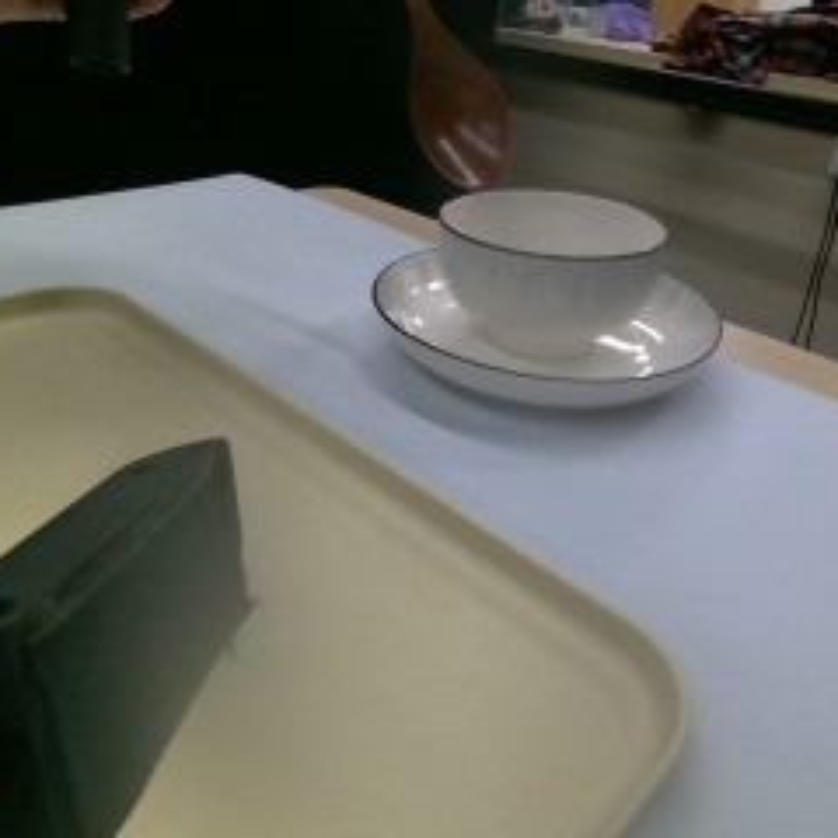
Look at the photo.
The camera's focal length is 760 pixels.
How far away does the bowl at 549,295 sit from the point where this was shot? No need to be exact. 0.34 meters
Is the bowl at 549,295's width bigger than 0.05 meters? yes
